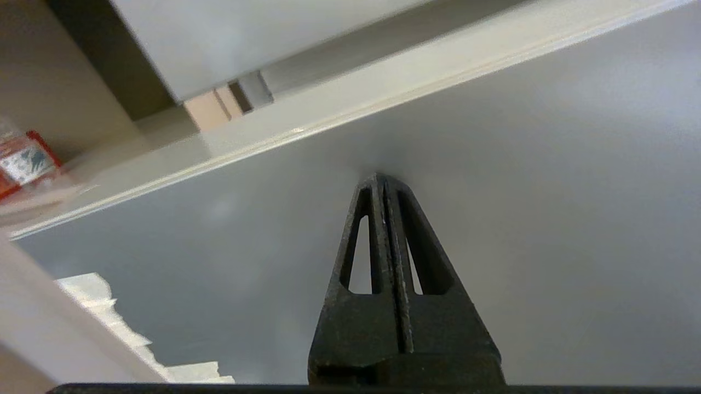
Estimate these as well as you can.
the spot at (239, 47) depth from viewpoint: 25 centimeters
the spot at (316, 31) depth from viewpoint: 22 centimeters
the spot at (220, 48) depth from viewpoint: 25 centimeters
the spot at (232, 64) depth from viewpoint: 26 centimeters
the spot at (173, 79) depth from viewpoint: 28 centimeters
the spot at (209, 72) depth from viewpoint: 26 centimeters
